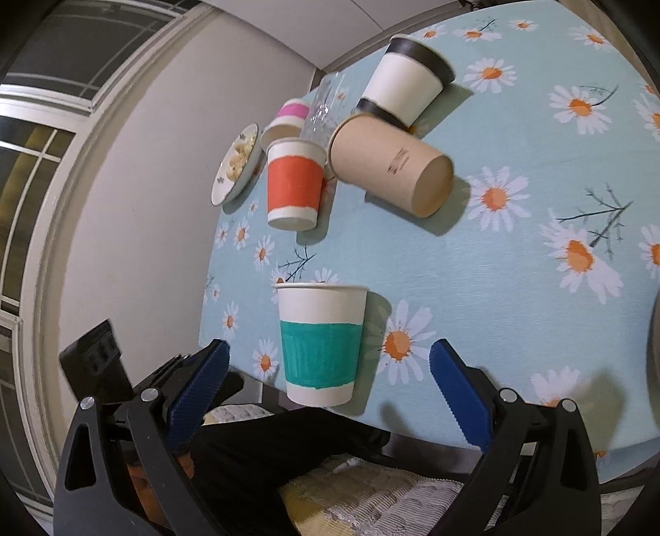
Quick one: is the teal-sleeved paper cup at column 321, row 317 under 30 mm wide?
nope

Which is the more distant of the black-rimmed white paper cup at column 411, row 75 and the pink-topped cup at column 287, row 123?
pink-topped cup

